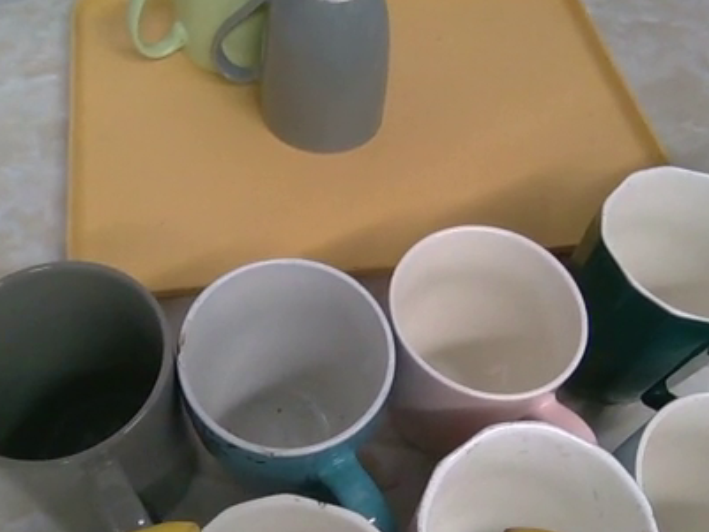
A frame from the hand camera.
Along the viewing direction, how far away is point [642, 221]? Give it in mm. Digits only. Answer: 330
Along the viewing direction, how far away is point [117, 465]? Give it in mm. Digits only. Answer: 230
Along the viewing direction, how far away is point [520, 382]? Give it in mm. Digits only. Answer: 313
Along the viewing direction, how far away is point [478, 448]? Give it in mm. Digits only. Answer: 241
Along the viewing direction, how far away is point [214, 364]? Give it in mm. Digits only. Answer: 290
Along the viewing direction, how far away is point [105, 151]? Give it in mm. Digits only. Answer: 435
